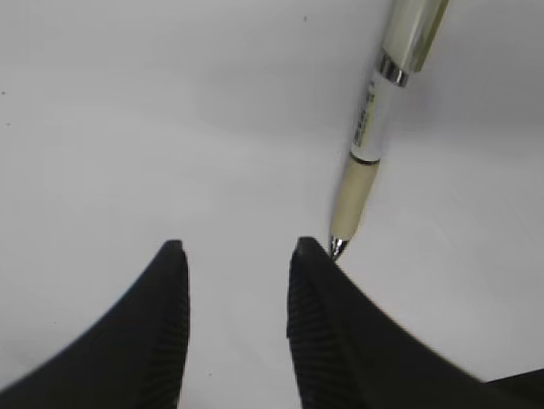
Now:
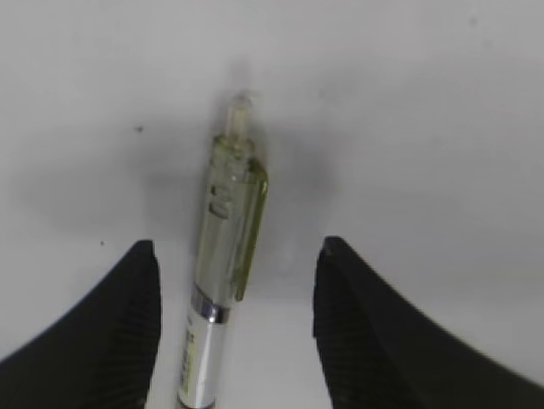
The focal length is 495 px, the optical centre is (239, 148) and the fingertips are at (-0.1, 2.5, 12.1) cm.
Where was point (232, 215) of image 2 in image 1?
out of view
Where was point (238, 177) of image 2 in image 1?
out of view
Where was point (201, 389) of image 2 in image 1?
[373, 143]
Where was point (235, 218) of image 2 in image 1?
out of view
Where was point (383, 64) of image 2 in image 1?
out of view
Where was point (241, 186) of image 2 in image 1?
out of view
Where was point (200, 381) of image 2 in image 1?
[374, 136]
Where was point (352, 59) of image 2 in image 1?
out of view
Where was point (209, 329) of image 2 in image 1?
[391, 90]
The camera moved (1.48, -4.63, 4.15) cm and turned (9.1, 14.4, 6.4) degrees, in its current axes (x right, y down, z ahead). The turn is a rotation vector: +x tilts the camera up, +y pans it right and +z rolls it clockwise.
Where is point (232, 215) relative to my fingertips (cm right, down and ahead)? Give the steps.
In image 1: out of view, so can't triangulate
Depth: about 12.8 cm
Right of the camera = (x - centre x) * depth / focal length = (232 - 239) * 12.8 / 495 = -0.2 cm
Down from the camera = (y - centre y) * depth / focal length = (215 - 148) * 12.8 / 495 = 1.7 cm
Offset = (right, down, depth) - fingertips = (-0.2, 1.7, 12.8) - (-0.1, 2.5, 12.1) = (-0.1, -0.8, 0.7) cm
Is that point where the fingertips would close? maybe
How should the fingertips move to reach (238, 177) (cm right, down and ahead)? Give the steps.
In image 1: out of view, so can't triangulate
Depth: about 12.5 cm
Right of the camera = (x - centre x) * depth / focal length = (238 - 239) * 12.5 / 495 = 0.0 cm
Down from the camera = (y - centre y) * depth / focal length = (177 - 148) * 12.5 / 495 = 0.7 cm
Offset = (right, down, depth) - fingertips = (0.0, 0.7, 12.5) - (-0.1, 2.5, 12.1) = (0.1, -1.8, 0.4) cm
Is that point where the fingertips would close? maybe
